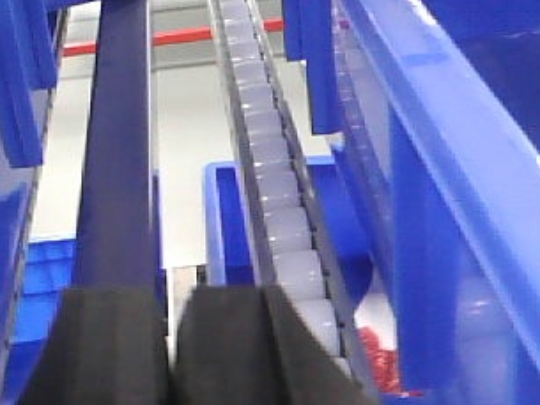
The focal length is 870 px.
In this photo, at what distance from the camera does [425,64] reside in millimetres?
238

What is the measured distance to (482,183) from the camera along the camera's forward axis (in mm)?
192

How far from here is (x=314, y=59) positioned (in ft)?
1.646

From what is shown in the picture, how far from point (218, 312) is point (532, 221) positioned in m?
0.095

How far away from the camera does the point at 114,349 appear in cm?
9.7

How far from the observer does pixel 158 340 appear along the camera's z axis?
0.326ft

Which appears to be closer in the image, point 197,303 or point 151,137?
point 197,303

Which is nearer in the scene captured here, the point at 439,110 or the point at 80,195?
the point at 439,110

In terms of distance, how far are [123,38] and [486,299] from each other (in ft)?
1.493

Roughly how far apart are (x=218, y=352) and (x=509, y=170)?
11.5cm

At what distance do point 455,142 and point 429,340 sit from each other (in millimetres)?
112

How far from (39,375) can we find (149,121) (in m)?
0.431

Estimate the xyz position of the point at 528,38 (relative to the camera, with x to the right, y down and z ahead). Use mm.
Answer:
(173, -112, 609)

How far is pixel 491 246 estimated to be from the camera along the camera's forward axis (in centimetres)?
18.6

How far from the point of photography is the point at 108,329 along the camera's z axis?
101 mm

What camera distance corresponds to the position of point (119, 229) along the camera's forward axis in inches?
17.04

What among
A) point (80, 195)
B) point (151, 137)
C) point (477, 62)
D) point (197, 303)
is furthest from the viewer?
point (477, 62)

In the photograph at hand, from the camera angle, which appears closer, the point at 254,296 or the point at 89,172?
the point at 254,296

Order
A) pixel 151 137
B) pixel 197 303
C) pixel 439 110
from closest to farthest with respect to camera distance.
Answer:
pixel 197 303 < pixel 439 110 < pixel 151 137

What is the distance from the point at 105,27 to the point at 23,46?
15.8 cm

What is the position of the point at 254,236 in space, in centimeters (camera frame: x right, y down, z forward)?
(-0.9, 1.8, 48.7)

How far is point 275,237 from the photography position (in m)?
0.469

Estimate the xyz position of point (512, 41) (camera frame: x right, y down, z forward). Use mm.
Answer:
(162, -109, 607)
